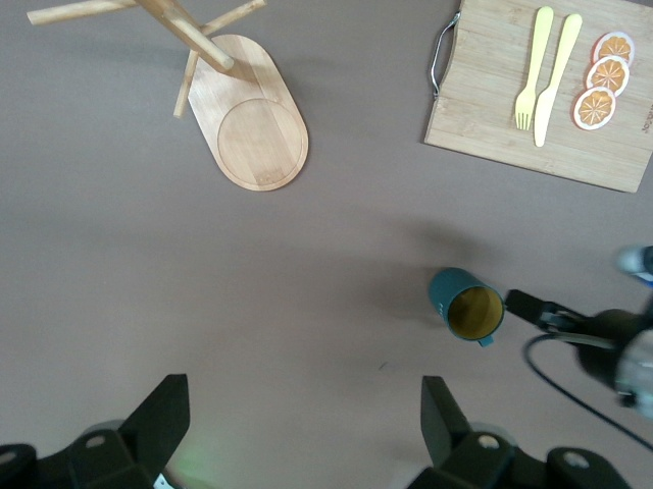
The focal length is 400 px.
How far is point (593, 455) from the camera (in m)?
0.096
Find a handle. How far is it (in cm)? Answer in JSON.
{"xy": [574, 20], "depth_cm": 52.8}
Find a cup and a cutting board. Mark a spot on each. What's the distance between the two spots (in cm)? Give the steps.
Cup: pixel (470, 306), depth ≈ 60.1 cm
Cutting board: pixel (472, 116), depth ≈ 55.6 cm
Offset in the image plane ≈ 27.5 cm
Depth offset = 60.1 − 55.6 = 4.5 cm
Distance = √(offset in the image plane² + depth offset²) = √(27.5² + 4.5²) = 27.9 cm
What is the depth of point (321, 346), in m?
0.644
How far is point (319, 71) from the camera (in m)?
0.554
